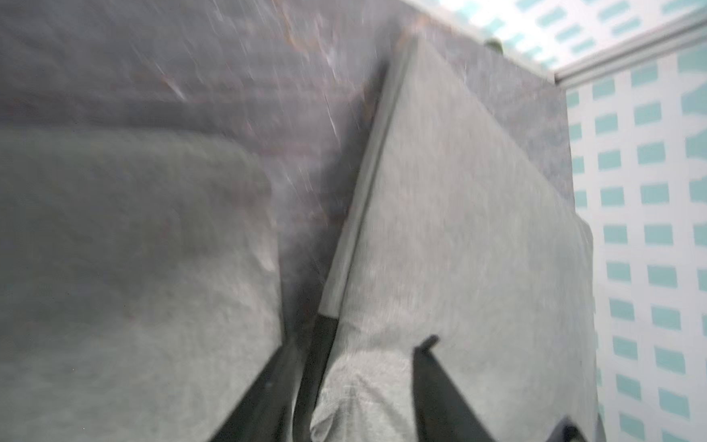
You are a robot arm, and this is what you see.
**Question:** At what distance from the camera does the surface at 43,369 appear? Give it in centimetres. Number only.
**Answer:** 9.4

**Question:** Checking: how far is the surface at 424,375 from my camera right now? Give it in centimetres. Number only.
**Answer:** 8.2

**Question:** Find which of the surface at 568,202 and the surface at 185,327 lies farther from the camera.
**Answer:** surface at 568,202

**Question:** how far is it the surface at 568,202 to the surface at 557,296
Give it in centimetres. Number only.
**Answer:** 23.2

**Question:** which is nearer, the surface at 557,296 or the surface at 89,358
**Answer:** surface at 89,358

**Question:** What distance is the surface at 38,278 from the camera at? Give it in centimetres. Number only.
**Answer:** 9.4

